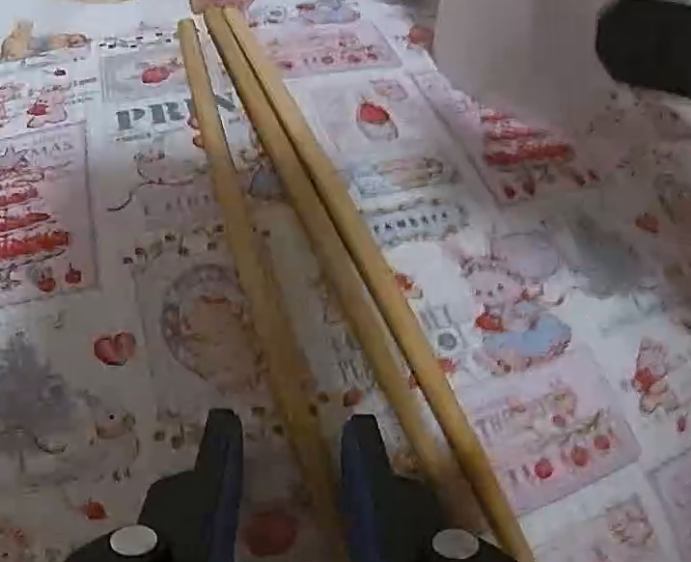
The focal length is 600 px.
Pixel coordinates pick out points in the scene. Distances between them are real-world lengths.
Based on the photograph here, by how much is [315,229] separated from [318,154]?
0.031m

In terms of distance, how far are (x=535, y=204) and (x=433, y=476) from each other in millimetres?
100

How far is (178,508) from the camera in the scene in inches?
3.21

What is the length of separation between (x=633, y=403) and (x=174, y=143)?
160mm

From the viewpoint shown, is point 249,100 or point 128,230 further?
point 249,100

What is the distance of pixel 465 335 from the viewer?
15.5 centimetres

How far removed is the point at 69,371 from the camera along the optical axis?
0.133 meters

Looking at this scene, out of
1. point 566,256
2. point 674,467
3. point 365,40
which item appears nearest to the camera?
point 674,467

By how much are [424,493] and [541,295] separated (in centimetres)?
9.1

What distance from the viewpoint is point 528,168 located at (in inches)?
7.79

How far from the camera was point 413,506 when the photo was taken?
0.088 metres

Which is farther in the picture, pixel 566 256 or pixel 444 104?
pixel 444 104

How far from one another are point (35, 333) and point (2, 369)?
0.013m

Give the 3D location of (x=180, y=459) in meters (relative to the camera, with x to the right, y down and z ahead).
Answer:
(-0.036, 0.040, 0.125)

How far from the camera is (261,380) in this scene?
139 millimetres

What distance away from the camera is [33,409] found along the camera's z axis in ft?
0.412

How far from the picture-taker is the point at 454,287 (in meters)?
0.164

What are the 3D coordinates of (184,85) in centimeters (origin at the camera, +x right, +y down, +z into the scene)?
(-5.7, -7.1, 20.1)

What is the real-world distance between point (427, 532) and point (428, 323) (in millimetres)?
79

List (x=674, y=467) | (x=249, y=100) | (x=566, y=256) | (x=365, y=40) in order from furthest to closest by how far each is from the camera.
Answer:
1. (x=365, y=40)
2. (x=249, y=100)
3. (x=566, y=256)
4. (x=674, y=467)

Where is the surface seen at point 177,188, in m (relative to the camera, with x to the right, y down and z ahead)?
(-0.050, -0.028, 0.172)

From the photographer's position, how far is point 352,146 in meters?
0.192

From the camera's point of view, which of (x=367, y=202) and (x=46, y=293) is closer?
(x=46, y=293)
